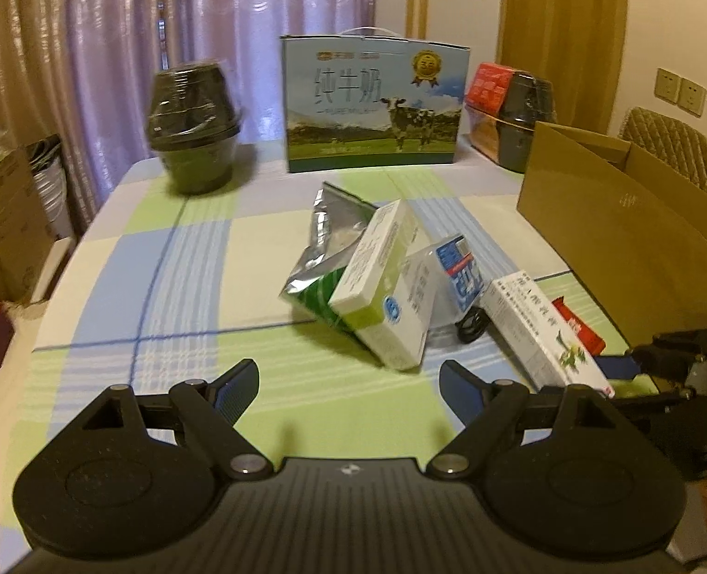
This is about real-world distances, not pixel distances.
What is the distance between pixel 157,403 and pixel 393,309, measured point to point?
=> Roughly 15.9 cm in a straight line.
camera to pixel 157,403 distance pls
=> I'd say 8.5 cm.
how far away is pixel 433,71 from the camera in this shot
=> It's about 41.7 cm away.
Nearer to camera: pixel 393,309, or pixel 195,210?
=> Should be pixel 393,309.
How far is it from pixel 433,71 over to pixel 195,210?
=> Estimated: 38.0 cm.
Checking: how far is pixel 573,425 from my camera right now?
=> The camera is 6.8 cm from pixel 573,425.
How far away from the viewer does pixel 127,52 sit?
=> About 86.5 cm.
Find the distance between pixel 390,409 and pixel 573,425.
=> Best guess: 15.6 cm.
